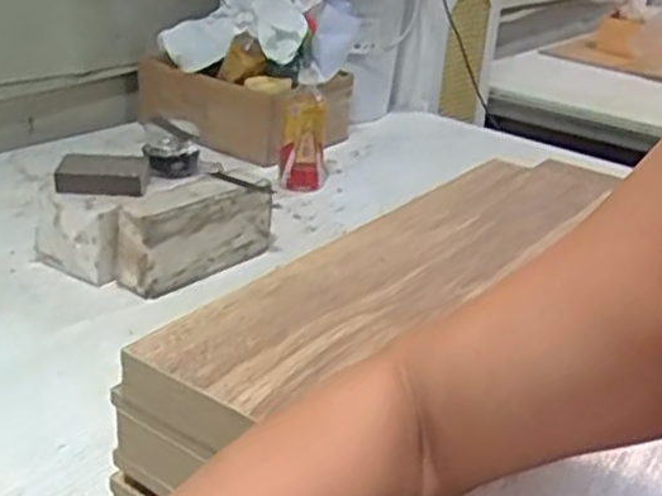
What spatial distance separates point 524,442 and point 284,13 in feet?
3.74

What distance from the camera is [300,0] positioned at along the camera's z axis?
140.4 cm

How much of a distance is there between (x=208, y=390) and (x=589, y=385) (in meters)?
0.24

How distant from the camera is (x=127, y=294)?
3.131ft

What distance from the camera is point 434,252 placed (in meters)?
0.70

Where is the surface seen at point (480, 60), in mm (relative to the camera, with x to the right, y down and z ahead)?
(348, -438, 1960)

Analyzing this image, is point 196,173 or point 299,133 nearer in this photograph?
point 196,173

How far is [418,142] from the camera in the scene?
167.4 centimetres

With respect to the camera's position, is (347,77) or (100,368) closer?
(100,368)

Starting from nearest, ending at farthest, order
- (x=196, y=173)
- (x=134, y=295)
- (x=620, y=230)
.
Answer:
(x=620, y=230)
(x=134, y=295)
(x=196, y=173)

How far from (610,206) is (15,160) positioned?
3.951 feet

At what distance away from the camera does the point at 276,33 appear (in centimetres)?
135.4

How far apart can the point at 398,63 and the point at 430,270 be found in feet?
3.61

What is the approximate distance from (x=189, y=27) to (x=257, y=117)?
0.21 meters

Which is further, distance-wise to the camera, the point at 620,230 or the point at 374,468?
the point at 374,468

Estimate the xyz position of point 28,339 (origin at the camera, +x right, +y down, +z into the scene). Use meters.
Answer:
(-0.308, 0.094, 0.849)

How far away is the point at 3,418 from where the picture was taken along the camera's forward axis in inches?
28.46

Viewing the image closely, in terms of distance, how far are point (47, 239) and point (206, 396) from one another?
1.843 feet

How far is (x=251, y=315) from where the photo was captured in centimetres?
57.3

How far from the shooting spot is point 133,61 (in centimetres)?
157.1

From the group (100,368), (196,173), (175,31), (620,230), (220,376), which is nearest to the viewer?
(620,230)

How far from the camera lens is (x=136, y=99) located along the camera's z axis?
157.6cm

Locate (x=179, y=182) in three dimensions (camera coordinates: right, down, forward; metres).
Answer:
(-0.188, -0.081, 1.032)
